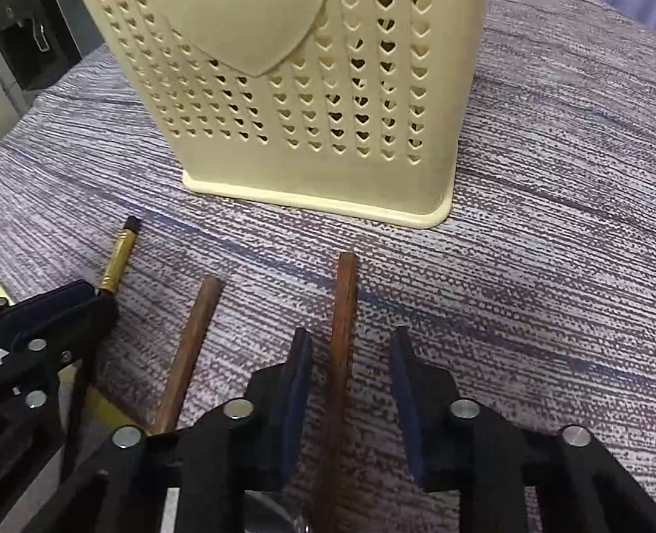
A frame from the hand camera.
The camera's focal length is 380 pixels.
- For this image, determine the depth of the brown wooden chopstick near (344,314).
a: 86.4 cm
b: 46.7 cm
c: 25.3 cm
d: 13.7 cm
- d: 13.7 cm
- depth check: the point at (573,440) vs the point at (638,213), which is farther
a: the point at (638,213)
b: the point at (573,440)
- a: the point at (638,213)
- Please verify whether the lens is less than 30 cm from the point at (326,328).
a: Yes
b: No
- a: Yes
- Give the depth of the point at (275,78) relative to the camera.
a: 5.9 cm
b: 10.7 cm
- b: 10.7 cm
- Which is nearer in depth, the point at (515,120) or the point at (372,182)?
a: the point at (372,182)
b: the point at (515,120)
- a: the point at (372,182)
- Can you tell how far the point at (117,56) is from the camera?
a: 23.2 cm
b: 11.1 cm
c: 48.4 cm
- b: 11.1 cm
